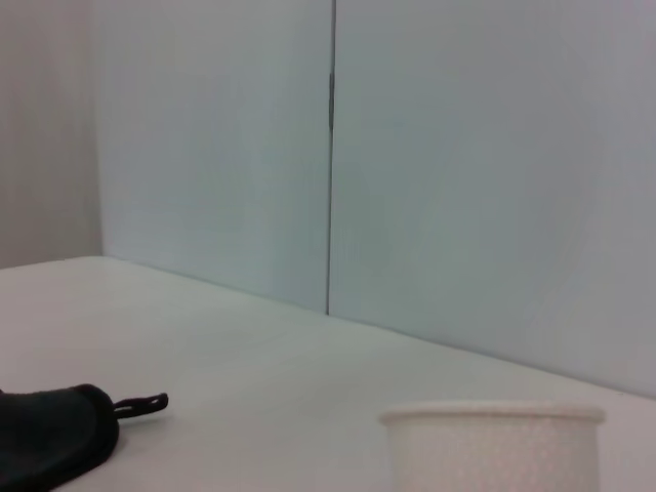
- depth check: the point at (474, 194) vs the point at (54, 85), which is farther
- the point at (54, 85)
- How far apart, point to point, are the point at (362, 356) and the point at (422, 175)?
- approximately 15.4cm
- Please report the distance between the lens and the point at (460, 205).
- approximately 49.0cm
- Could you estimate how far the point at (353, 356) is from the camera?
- approximately 48.9cm
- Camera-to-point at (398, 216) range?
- approximately 52.8cm
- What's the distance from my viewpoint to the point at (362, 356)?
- approximately 49.0cm
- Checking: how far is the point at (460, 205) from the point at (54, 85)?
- approximately 91.9cm
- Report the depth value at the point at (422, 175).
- approximately 50.7cm
